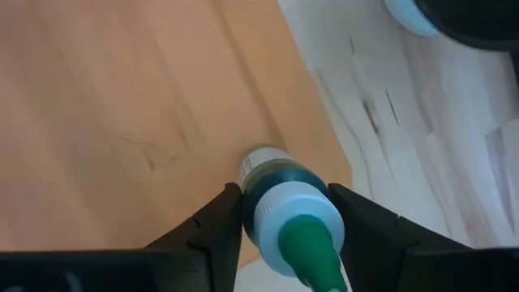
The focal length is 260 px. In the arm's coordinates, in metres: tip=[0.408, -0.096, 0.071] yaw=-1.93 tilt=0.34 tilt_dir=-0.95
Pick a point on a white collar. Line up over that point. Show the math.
White collar: pixel (279, 212)
Going straight down, the gripper lands at: (285, 192)
Offset right in the image ≈ -0.010 m
Offset up in the image ≈ 0.002 m
Image right, in the arm's axes = (cos(yaw), sin(yaw)) = (cos(-1.93), sin(-1.93)) = (-0.352, -0.936)
Image up, in the arm's axes = (-sin(yaw), cos(yaw)) = (0.936, -0.352)
Move = offset right × image right + offset up × image up = -0.010 × (-0.352, -0.936) + 0.002 × (0.936, -0.352) = (0.005, 0.009) m
Goal = tip + move = (0.408, -0.096) + (0.005, 0.009) = (0.413, -0.087) m
Length of the move = √(0.005² + 0.009²) = 0.010 m
Lined up to begin with (within 0.02 m)? 0.010 < 0.02, so yes
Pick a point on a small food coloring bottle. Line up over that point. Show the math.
Small food coloring bottle: pixel (276, 191)
Going straight down, the gripper lands at: (285, 192)
Offset right in the image ≈ -0.010 m
Offset up in the image ≈ 0.006 m
Image right, in the arm's axes = (cos(yaw), sin(yaw)) = (cos(-1.93), sin(-1.93)) = (-0.352, -0.936)
Image up, in the arm's axes = (-sin(yaw), cos(yaw)) = (0.936, -0.352)
Move = offset right × image right + offset up × image up = -0.010 × (-0.352, -0.936) + 0.006 × (0.936, -0.352) = (0.009, 0.007) m
Goal = tip + move = (0.408, -0.096) + (0.009, 0.007) = (0.417, -0.089) m
Length of the move = √(0.009² + 0.007²) = 0.011 m
Lined up to begin with (within 0.02 m)? 0.011 < 0.02, so yes
